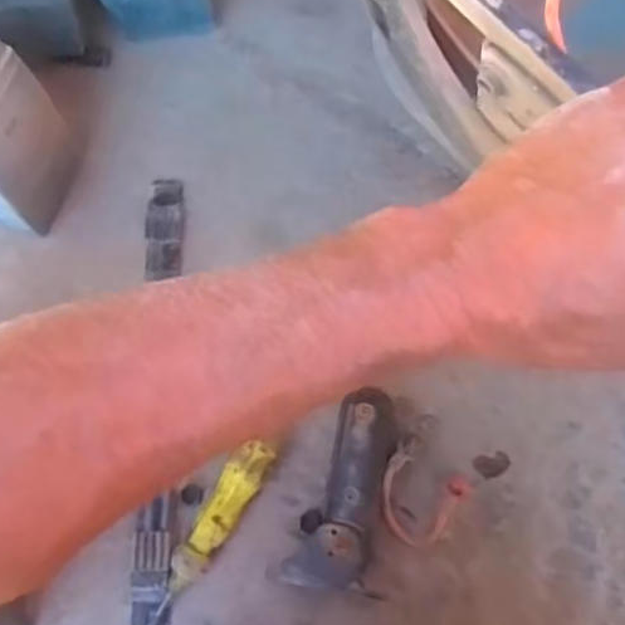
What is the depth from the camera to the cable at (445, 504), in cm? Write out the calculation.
Edge pixels: (387, 464), (464, 501)
True span across the view ≈ 5.7 cm
Apparent span = √((464 − 387)² + (501 − 464)²) = 85 px
Focal length ≈ 780 px
Distance from the camera = focal length × true span ÷ apparent span = 780 × 5.7 ÷ 85 = 52.3 cm
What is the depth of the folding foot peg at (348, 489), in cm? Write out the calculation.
Edge pixels: (386, 394), (314, 589)
True span across the view ≈ 14.0 cm
Apparent span = √((386 − 314)² + (589 − 394)²) = 208 px
Distance from the camera = focal length × true span ÷ apparent span = 780 × 14.0 ÷ 208 = 52.5 cm
